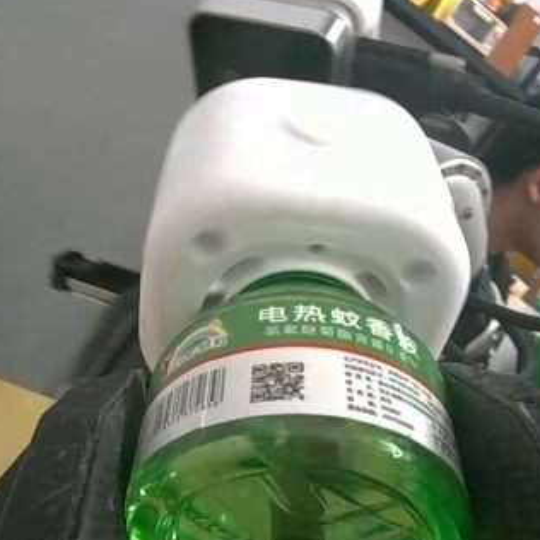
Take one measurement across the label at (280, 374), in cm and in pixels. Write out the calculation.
True span ≈ 3.6 cm
Opposite edges: (157, 370), (441, 381)
Apparent span = √((441 - 157)² + (381 - 370)²) = 284 px
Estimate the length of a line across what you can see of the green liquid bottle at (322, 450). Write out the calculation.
True span ≈ 3.7 cm
Opposite edges: (139, 450), (455, 450)
Apparent span = 455 - 139 = 316 px
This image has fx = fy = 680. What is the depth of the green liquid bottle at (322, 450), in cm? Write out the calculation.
Distance = focal length × true span / apparent span = 680 × 3.7 / 316 = 8.0 cm
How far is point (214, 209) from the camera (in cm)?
9.9
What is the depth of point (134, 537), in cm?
8.3
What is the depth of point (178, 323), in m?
0.114
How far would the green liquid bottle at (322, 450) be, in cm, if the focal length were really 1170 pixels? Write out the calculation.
Distance = focal length × true span / apparent span = 1170 × 3.7 / 316 = 13.7 cm
